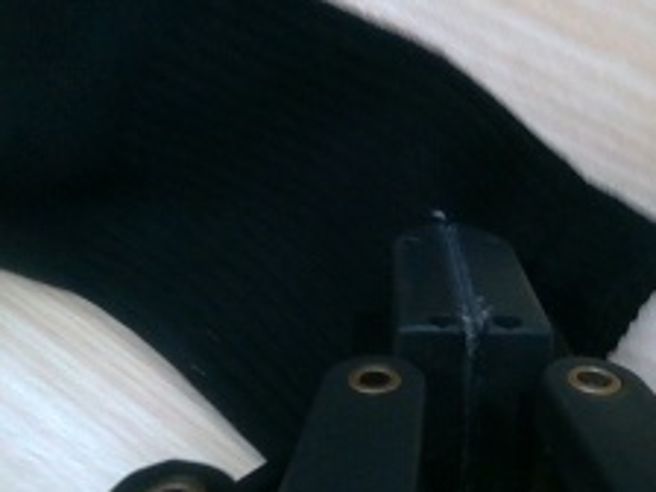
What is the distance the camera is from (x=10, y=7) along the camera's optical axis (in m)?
0.157

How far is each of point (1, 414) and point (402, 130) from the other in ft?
0.304

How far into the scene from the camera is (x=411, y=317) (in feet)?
0.262

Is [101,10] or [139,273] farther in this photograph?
[101,10]

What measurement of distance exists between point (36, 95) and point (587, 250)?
0.379ft

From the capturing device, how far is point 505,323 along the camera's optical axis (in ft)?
0.257

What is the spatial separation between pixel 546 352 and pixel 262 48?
0.090 metres

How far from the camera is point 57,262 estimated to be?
0.118 m

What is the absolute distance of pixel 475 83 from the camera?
0.118 m

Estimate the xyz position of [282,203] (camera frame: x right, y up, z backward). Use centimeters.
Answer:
(-0.8, 0.8, -11.9)

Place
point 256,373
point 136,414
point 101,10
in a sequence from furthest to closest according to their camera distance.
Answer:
point 101,10
point 136,414
point 256,373

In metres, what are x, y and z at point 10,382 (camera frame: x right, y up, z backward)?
(-0.061, -0.026, -0.127)

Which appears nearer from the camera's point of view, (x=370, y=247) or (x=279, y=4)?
(x=370, y=247)

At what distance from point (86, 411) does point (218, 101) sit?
0.065 m

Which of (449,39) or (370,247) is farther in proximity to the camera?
(449,39)

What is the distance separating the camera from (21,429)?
4.86 inches

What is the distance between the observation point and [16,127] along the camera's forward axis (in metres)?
0.135

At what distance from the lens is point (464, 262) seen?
9.3 centimetres

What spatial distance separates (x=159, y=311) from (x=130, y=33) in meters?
0.070

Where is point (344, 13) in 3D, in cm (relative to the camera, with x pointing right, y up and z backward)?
(0.4, 4.9, -13.3)

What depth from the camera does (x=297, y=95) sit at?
0.129 metres

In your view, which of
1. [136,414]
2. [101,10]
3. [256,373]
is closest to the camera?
[256,373]

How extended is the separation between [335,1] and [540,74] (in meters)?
0.047
